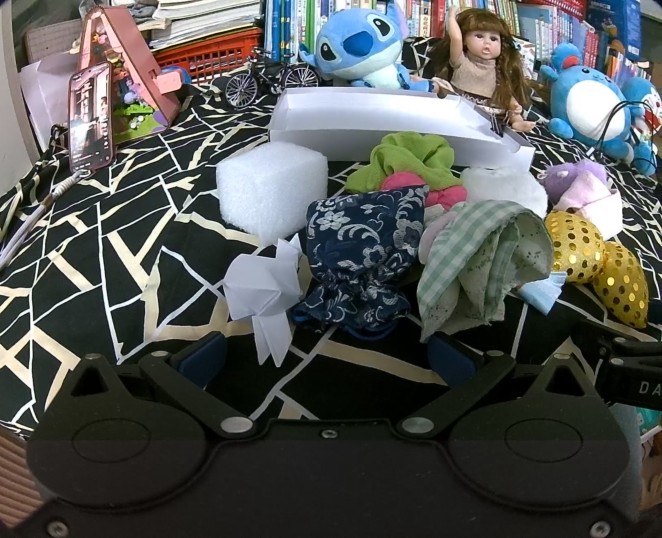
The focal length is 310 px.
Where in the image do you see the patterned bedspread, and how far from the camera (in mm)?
(104, 257), 198 mm

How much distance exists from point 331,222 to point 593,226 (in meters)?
0.201

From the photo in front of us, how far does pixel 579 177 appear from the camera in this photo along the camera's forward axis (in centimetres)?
20.5

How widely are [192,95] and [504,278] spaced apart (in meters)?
0.577

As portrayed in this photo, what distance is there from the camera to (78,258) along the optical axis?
19.6 cm

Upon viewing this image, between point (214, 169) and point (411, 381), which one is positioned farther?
point (214, 169)

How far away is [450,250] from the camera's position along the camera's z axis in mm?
112

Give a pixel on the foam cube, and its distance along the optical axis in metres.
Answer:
[273, 190], 0.186 metres

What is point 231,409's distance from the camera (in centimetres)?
6.3

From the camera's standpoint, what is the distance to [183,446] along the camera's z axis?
0.047 m

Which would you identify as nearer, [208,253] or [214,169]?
[208,253]

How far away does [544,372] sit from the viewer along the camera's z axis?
67 mm

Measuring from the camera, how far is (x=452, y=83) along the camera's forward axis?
0.495 m

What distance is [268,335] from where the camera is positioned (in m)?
0.144

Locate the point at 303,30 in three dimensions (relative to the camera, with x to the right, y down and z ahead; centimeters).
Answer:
(-4.8, -43.8, 46.4)

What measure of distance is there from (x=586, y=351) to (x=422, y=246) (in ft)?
0.446

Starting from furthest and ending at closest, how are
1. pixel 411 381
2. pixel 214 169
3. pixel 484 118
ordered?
1. pixel 484 118
2. pixel 214 169
3. pixel 411 381

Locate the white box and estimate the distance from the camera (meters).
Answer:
[397, 120], 0.399 meters

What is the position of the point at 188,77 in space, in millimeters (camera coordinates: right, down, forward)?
(-266, -350, 466)

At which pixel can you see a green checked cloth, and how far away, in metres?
(484,261), 0.106 metres

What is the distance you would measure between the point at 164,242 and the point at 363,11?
1.498ft
